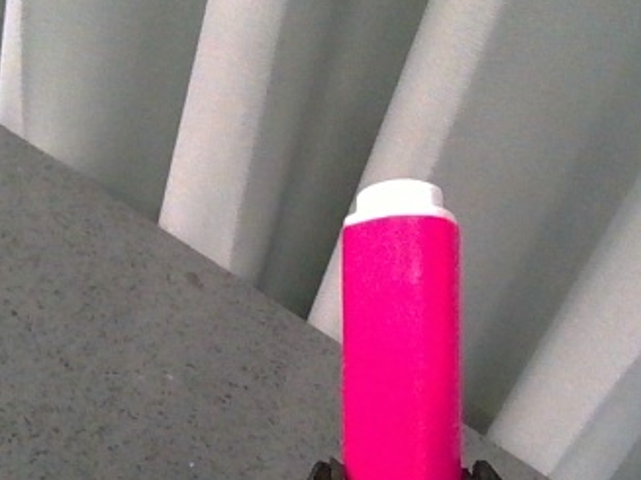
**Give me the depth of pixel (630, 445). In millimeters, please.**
384

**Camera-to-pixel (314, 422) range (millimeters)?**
386

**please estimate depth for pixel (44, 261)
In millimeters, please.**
433

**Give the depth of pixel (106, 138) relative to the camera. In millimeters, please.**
535

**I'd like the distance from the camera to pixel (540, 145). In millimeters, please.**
387

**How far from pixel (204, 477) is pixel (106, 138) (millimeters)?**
281

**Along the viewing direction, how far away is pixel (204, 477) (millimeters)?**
334

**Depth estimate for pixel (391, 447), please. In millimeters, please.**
87

